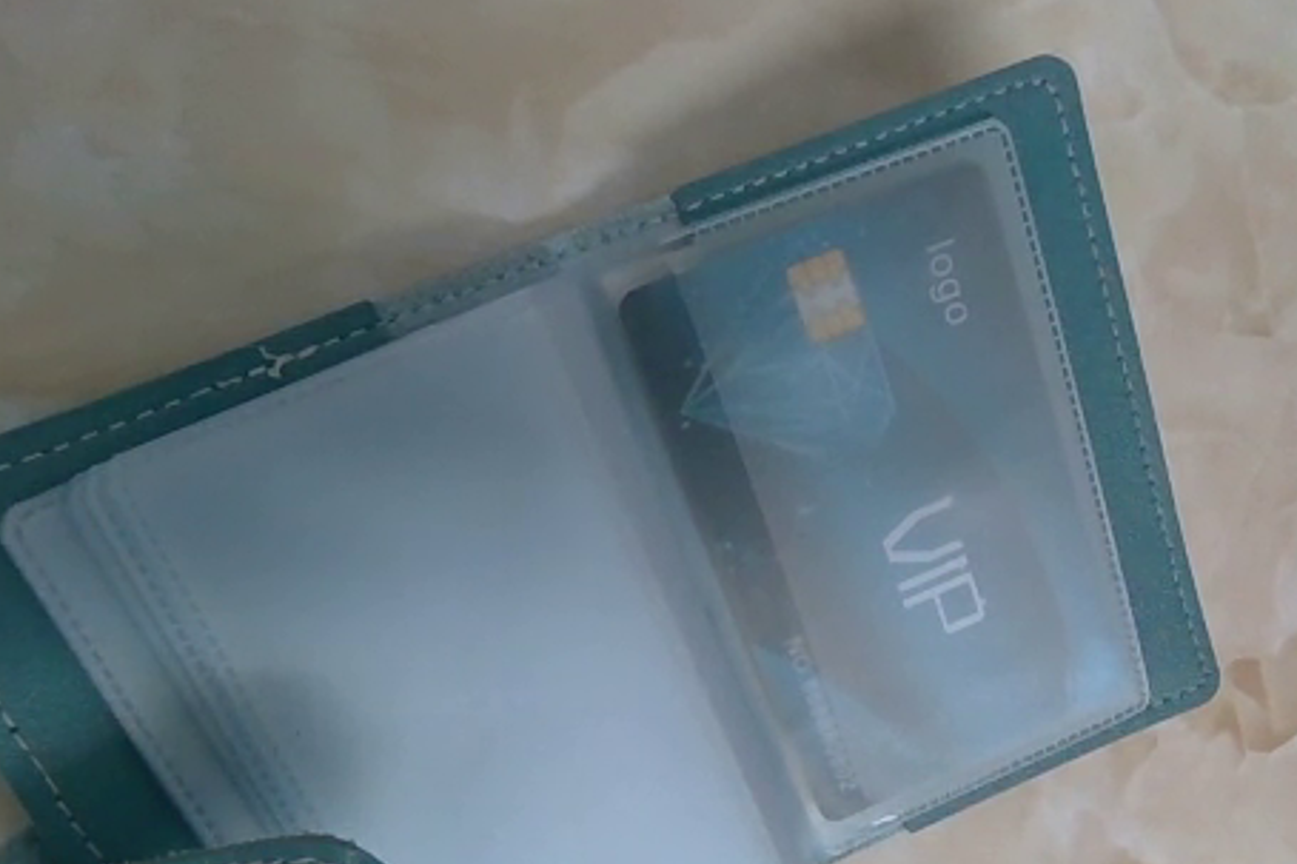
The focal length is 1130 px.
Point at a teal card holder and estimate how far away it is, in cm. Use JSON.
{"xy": [736, 297], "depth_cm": 14.9}
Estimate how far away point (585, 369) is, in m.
0.142
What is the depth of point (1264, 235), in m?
0.213
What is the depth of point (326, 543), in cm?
12.9
